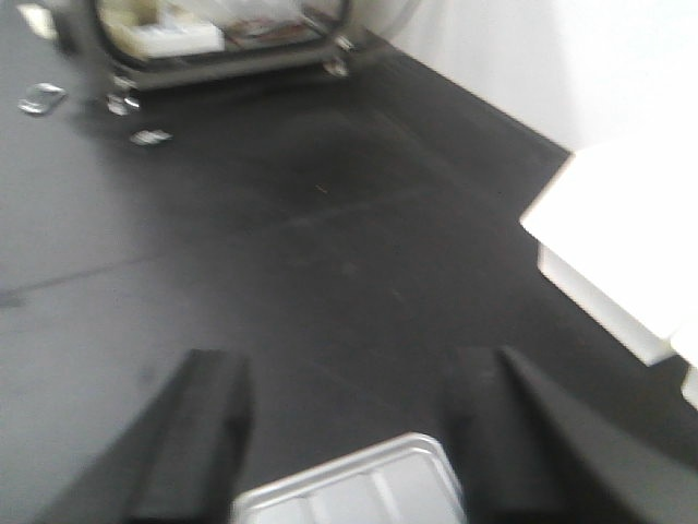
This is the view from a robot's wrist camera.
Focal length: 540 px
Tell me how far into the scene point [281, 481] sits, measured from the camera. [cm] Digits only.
36.3
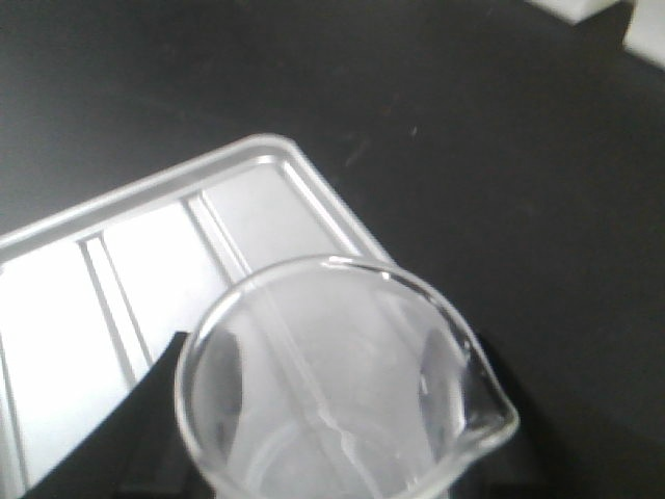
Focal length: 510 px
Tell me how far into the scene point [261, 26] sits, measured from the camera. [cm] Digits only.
33.6
